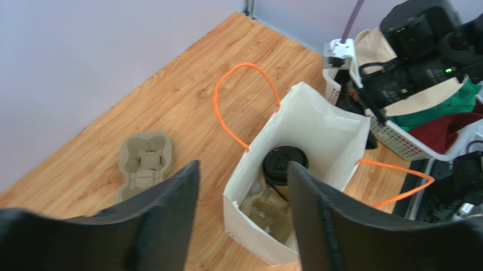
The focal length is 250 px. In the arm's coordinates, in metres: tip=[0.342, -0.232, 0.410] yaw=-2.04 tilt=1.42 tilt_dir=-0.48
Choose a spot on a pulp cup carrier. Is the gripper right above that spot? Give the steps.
Pulp cup carrier: pixel (266, 212)
Spot straight below the gripper: (234, 250)
Gap right in the picture ≈ 0.058 m
Gap up in the picture ≈ 0.061 m
Picture right, in the arm's axes = (cos(yaw), sin(yaw)) = (cos(-2.04), sin(-2.04)) = (-0.452, -0.892)
Picture up, in the arm's axes = (-sin(yaw), cos(yaw)) = (0.892, -0.452)
Move = gap right × picture right + gap up × picture up = 0.058 × (-0.452, -0.892) + 0.061 × (0.892, -0.452) = (0.028, -0.079) m
Goal = tip + move = (0.342, -0.232) + (0.028, -0.079) = (0.370, -0.311) m
Distance to move = √(0.028² + (-0.079)²) = 0.084 m
Lined up (within 0.02 m)? 0.084 ≥ 0.02, so no
